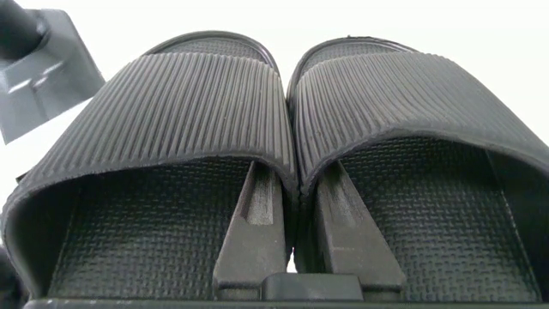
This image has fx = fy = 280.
Input: distance from camera to pixel (432,33)?
[A] 28 inches
[B] 10 inches
[C] 20 inches
[D] 14 inches
Output: D
